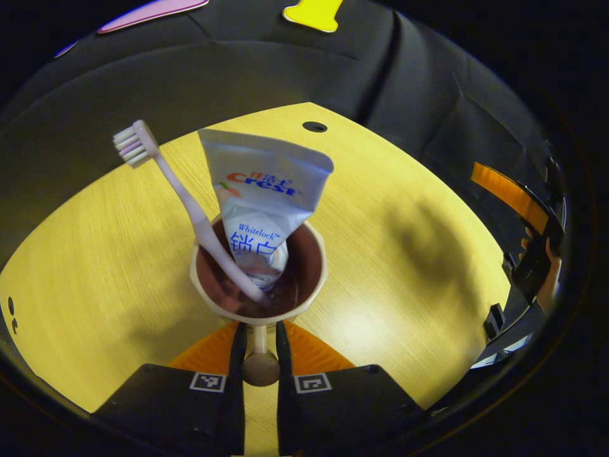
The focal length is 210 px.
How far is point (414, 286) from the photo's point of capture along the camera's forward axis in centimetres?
22.8

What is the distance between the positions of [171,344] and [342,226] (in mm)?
253

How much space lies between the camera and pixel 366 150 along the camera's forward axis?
386 millimetres

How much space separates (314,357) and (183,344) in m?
0.147

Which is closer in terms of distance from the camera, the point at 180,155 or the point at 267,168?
the point at 267,168

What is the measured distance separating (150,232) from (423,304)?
1.175ft

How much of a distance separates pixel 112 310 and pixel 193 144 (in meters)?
0.324

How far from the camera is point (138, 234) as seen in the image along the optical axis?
0.187 metres

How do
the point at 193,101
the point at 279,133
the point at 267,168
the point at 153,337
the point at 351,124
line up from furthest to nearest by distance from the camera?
the point at 351,124 → the point at 279,133 → the point at 193,101 → the point at 153,337 → the point at 267,168

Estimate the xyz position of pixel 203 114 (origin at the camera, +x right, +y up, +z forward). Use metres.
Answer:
(-0.176, 0.251, 0.295)

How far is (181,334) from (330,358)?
15.5 cm

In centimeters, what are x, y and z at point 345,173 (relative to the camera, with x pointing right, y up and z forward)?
(7.1, 10.3, 32.6)

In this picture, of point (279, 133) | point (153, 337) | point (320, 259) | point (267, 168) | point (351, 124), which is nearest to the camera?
point (267, 168)

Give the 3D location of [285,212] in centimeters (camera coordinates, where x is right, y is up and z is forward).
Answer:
(-0.8, 0.8, 8.9)

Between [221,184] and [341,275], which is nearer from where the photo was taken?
[221,184]

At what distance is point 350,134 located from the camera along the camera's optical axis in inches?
16.19

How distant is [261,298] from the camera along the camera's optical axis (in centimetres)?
12.0

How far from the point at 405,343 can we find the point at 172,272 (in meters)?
0.283

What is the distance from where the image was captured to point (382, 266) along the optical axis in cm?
23.4

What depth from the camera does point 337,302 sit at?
201mm

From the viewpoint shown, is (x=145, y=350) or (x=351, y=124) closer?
(x=145, y=350)

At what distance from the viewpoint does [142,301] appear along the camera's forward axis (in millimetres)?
150

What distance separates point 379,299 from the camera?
0.208 metres
